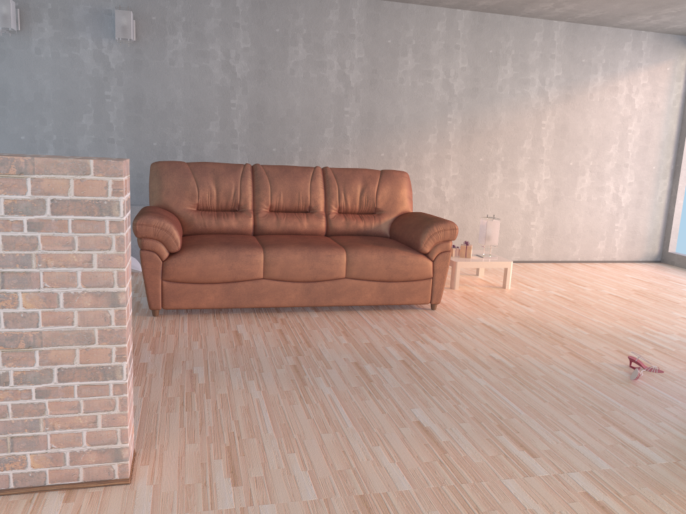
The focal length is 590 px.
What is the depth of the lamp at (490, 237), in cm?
521.0
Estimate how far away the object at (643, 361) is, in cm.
329.1
